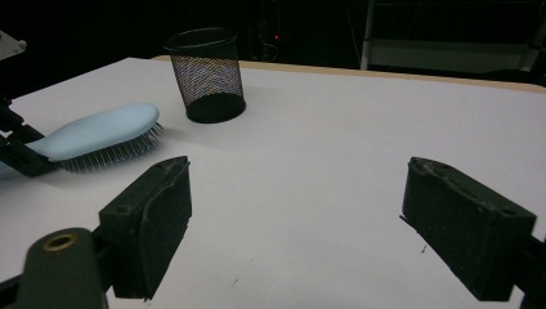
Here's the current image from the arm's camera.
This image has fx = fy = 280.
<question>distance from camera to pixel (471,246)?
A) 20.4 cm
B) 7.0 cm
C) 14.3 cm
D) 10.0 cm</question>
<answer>B)</answer>
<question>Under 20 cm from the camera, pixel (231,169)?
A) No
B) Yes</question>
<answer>A)</answer>
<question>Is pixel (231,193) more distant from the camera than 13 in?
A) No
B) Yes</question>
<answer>A)</answer>
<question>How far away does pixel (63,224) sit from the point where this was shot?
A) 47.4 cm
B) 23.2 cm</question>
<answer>B)</answer>
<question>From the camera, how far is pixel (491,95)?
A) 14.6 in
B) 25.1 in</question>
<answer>A)</answer>
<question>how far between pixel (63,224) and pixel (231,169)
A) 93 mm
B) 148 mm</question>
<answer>B)</answer>
